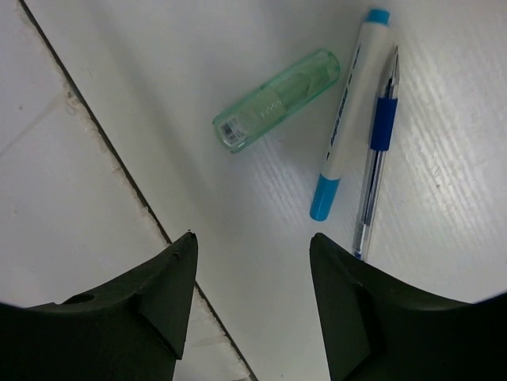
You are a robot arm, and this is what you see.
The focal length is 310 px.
Sideways, where's the blue-capped marker at (370, 48) compared to the fingertips? Give it in inches.
=> Right by 2.5 inches
State the lateral offset of the blue pen at (388, 97) with respect to the gripper tips. Give it in inches.
=> Right by 2.9 inches
would 1.7 inches of forward travel leave the gripper short of the blue pen at (388, 97)
Yes or no?
=> Yes
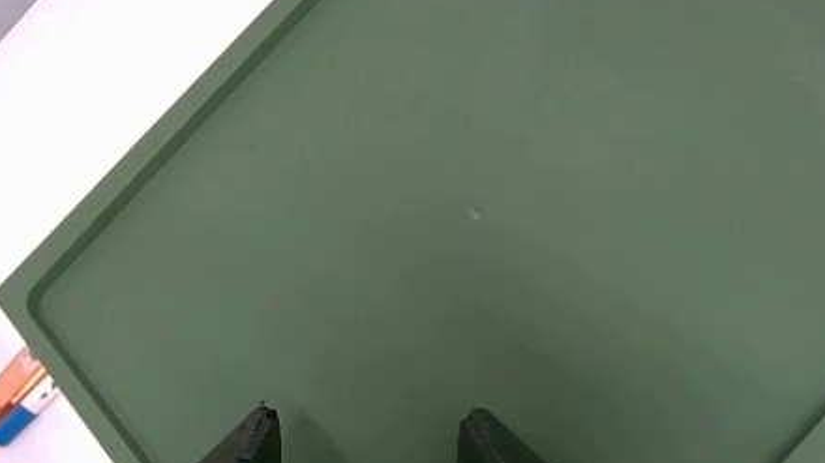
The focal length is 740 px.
Sideways, where's the green drawer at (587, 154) compared to the fingertips? Give it in inches.
=> Right by 1.9 inches
would 2.9 inches of forward travel leave the gripper short of the green drawer
Yes or no?
=> No
